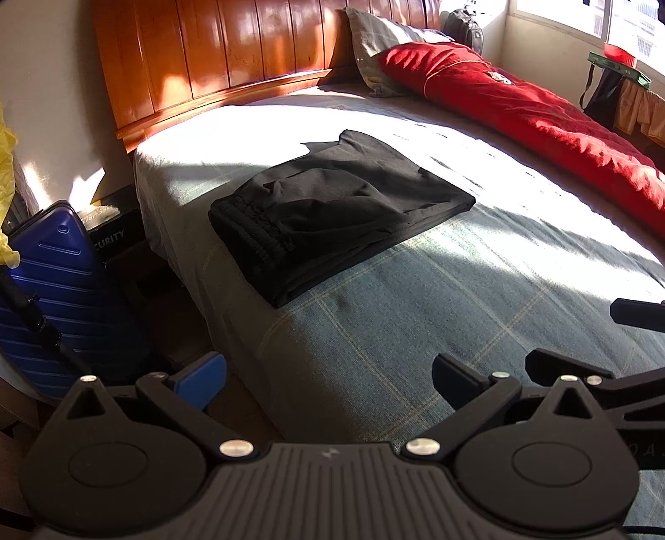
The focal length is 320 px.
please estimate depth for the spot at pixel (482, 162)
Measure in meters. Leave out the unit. 0.603
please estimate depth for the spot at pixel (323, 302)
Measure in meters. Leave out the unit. 0.337
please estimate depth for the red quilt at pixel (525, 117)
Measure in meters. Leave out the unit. 0.661
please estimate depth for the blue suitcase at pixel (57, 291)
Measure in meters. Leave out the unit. 0.476
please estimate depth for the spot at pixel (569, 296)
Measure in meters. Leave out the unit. 0.342
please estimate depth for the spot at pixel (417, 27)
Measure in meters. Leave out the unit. 1.124
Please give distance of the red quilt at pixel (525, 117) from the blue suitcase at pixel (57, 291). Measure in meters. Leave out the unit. 1.188
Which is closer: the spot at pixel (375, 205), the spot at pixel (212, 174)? spot at pixel (375, 205)
